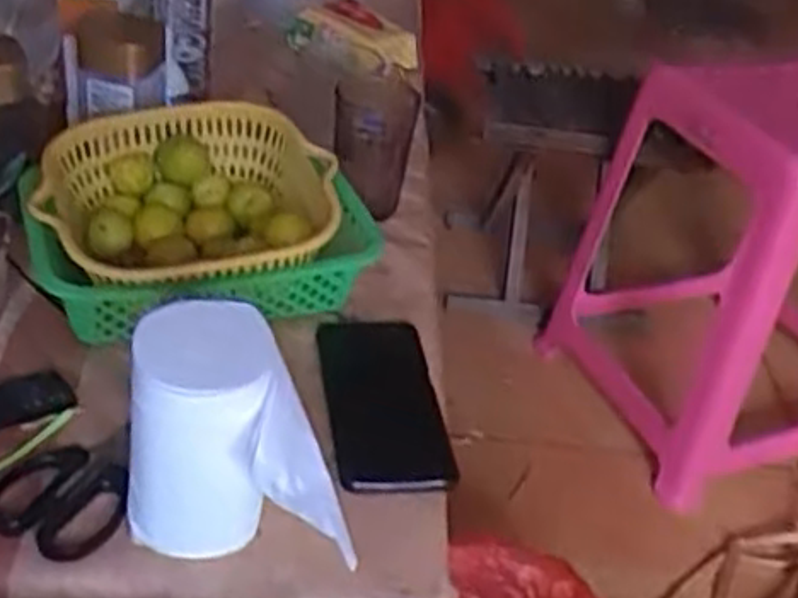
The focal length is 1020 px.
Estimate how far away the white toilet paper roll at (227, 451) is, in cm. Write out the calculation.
Edge pixels: (221, 300), (221, 557)
Physical size ≈ 14.4 cm
Size in the image = 557 - 300 = 257 px
Depth = focal length · physical size / size in the image = 1020 · 14.4 / 257 = 57.2 cm
